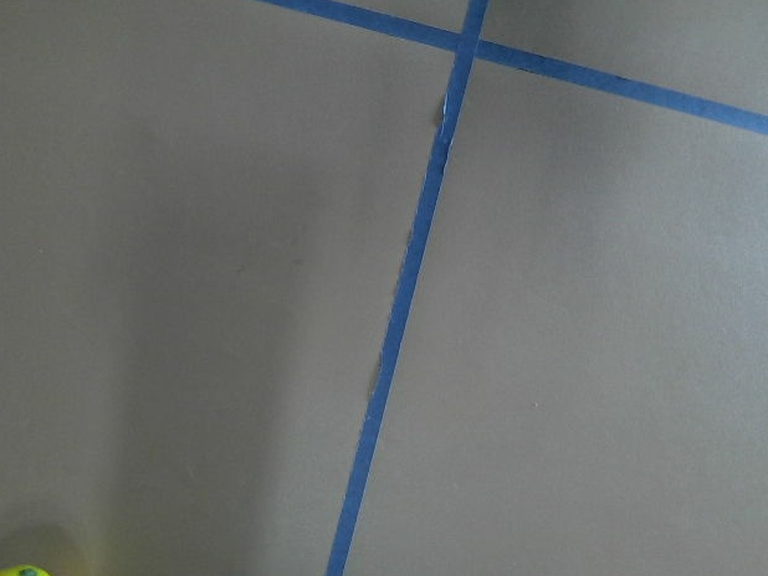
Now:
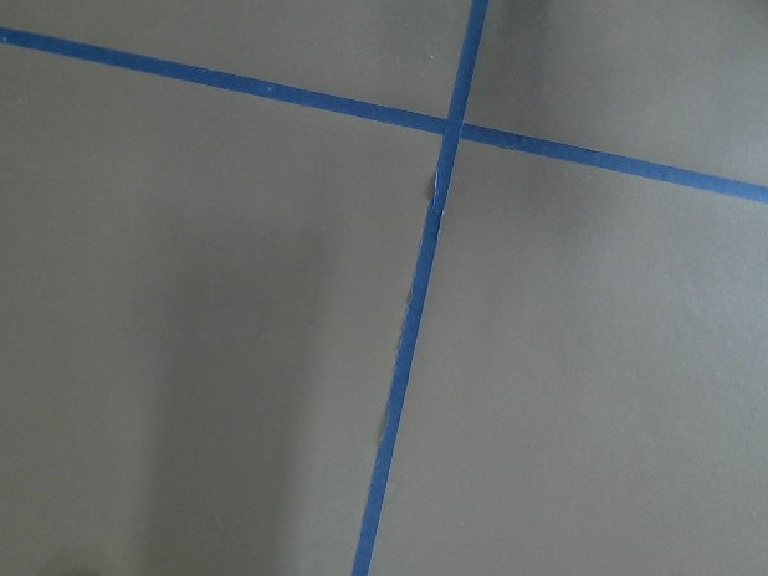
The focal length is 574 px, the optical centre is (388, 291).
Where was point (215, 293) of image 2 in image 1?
[190, 225]
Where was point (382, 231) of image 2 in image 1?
[381, 161]
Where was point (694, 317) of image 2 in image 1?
[722, 271]
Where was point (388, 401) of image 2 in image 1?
[381, 352]
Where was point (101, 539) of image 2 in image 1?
[62, 490]
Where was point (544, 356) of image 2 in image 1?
[556, 309]
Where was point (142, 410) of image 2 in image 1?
[107, 352]
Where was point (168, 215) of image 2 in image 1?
[137, 133]
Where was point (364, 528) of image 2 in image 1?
[351, 487]
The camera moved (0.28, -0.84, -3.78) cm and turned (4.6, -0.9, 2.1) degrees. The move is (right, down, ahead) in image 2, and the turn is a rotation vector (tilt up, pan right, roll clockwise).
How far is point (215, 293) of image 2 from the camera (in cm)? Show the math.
Match in image 1: (190, 225)
Lens distortion: small
Corrected for the turn = (190, 225) rotated by (-4.6, 0.9, -2.1) degrees = (200, 279)
Disparity in x = 200 − 215 = -15 px
Pixels from centre = 200 − 388 = -188 px
Depth = (focal length × move right − pixels from centre × move ahead) ÷ disparity = (574 × 0.28 − (-188) × (-3.78)) ÷ (-15) = (160.72 − 710.64) ÷ (-15) = -549.92 ÷ (-15) = 36.7 cm
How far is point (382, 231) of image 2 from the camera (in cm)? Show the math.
Match in image 1: (381, 161)
Lens distortion: small
Corrected for the turn = (381, 161) rotated by (-4.6, 0.9, -2.1) degrees = (386, 209)
Disparity in y = 209 − 231 = -22 px
Pixels from centre = 209 − 291 = -82 px
Depth = (focal length × move down − pixels from centre × move ahead) ÷ disparity = (574 × (-0.84) − (-82) × (-3.78)) ÷ (-22) = (-482.16 − 309.96) ÷ (-22) = -792.12 ÷ (-22) = 36.0 cm
